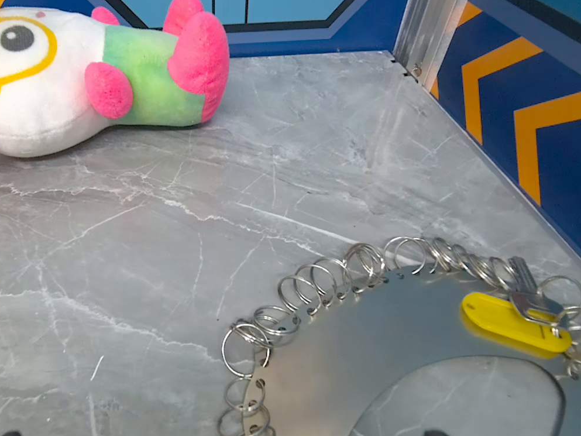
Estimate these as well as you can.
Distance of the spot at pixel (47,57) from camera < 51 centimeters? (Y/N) Y
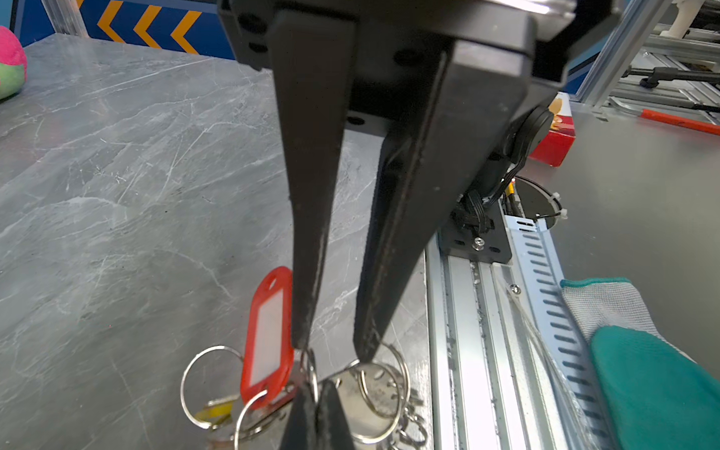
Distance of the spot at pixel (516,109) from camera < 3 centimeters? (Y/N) N
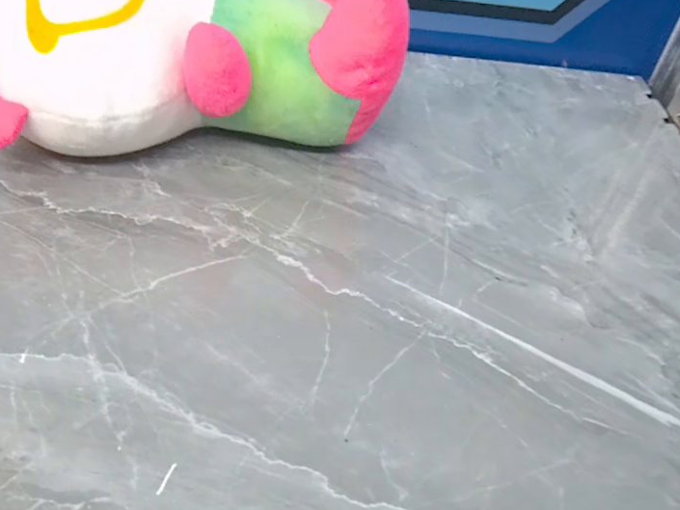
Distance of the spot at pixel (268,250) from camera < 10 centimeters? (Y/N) N
